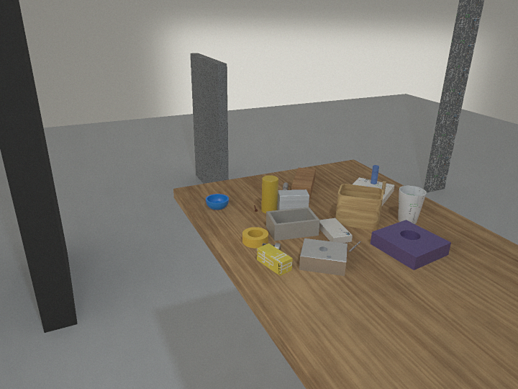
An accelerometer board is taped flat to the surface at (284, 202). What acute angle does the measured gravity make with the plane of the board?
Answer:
~0 deg
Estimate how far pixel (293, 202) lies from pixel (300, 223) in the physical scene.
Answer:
~11 cm
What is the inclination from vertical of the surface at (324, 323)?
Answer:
~90 deg
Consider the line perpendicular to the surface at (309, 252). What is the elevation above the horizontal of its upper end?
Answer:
~90 deg
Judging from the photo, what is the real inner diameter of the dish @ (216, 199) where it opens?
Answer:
~5 cm
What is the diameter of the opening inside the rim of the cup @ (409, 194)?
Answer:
~6 cm
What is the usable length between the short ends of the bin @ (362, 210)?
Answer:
~9 cm
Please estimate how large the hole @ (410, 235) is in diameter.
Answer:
~4 cm
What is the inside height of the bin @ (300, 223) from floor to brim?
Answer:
~3 cm
